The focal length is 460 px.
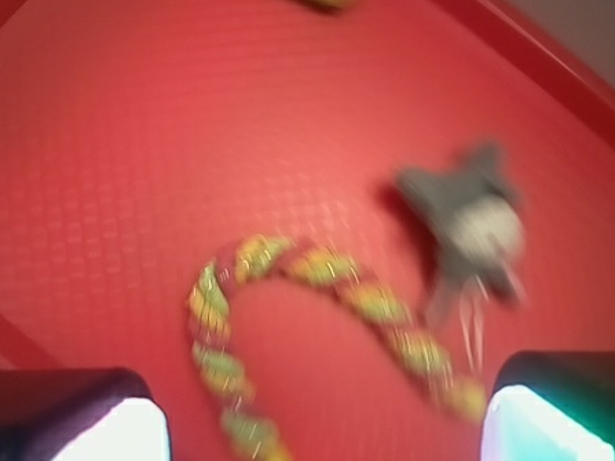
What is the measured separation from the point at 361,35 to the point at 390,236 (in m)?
0.11

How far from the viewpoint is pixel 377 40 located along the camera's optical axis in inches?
9.80

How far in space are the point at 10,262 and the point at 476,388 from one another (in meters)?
0.23

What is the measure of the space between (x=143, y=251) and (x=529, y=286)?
0.650 feet

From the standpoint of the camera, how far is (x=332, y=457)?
0.690 ft

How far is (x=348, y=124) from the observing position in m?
0.24

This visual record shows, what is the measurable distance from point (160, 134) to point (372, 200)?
0.11m

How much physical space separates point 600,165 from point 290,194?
7.12 inches

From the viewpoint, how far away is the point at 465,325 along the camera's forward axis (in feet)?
0.75

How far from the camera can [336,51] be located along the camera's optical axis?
0.24m

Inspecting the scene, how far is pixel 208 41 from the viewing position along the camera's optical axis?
0.24 m

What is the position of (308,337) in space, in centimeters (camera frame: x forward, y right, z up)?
(21.7, 0.1, -5.1)

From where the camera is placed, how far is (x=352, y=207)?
0.762 feet

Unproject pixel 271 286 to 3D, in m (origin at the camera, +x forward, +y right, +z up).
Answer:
(0.217, -0.017, -0.027)

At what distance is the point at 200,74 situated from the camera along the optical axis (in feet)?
0.77

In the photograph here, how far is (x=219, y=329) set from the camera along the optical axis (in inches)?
8.07

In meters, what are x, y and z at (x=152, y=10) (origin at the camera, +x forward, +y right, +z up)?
(0.236, -0.083, 0.117)

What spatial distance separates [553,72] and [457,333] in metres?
0.16
